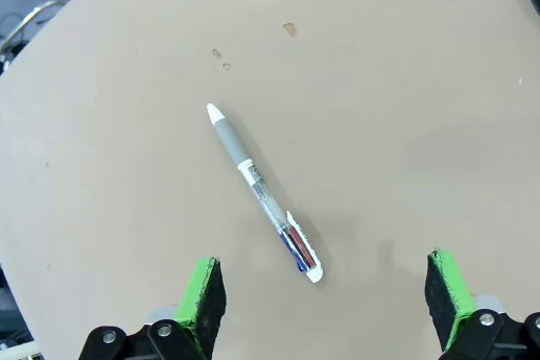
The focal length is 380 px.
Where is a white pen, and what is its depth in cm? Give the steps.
Location: (263, 195)
Edges: (211, 103), (319, 281)
Apparent size = sqrt((319 - 211)**2 + (281 - 103)**2) = 208 px
True size ~ 14.0 cm
Depth = focal length * true size / apparent size = 380 * 14.0 / 208 = 25.6 cm
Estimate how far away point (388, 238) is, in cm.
23.7
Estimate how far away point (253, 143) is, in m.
0.257
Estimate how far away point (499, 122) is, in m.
0.235
